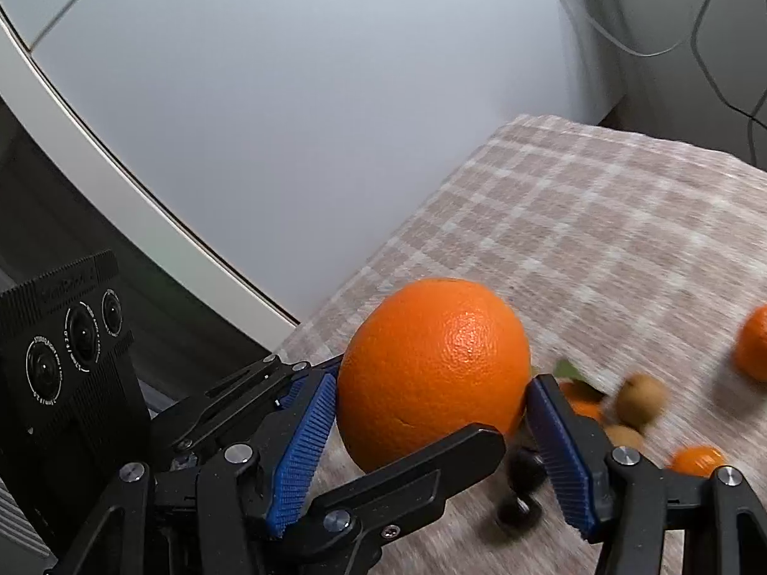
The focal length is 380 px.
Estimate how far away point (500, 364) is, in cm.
10.8
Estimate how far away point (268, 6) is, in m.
0.25
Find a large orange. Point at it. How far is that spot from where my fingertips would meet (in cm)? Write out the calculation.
Where the fingertips would meet: at (430, 386), depth ≈ 12.9 cm
Large orange: at (436, 361), depth ≈ 10.5 cm
Forward = object depth - fingertip depth = 10.5 - 12.9 = -2.4 cm
Right of the fingertips ≈ 0.1 cm
Down from the fingertips ≈ -1.4 cm
Distance = √(forward² + right² + down²) = √((-2.4)² + 0.1² + (-1.4)²) = 2.8 cm
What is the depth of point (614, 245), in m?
0.24
